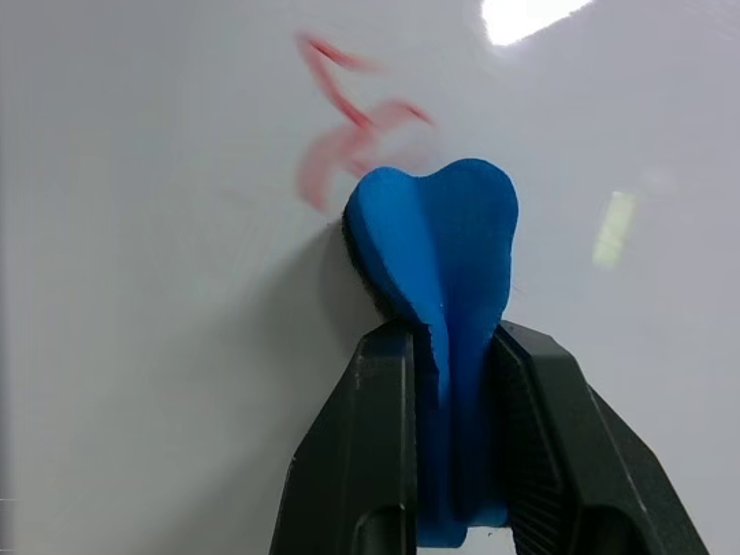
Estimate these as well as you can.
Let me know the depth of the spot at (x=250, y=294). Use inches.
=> about 4.2in
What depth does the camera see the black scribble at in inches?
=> not in this picture
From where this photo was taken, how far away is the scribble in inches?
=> about 4.4in
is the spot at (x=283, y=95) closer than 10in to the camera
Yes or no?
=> yes
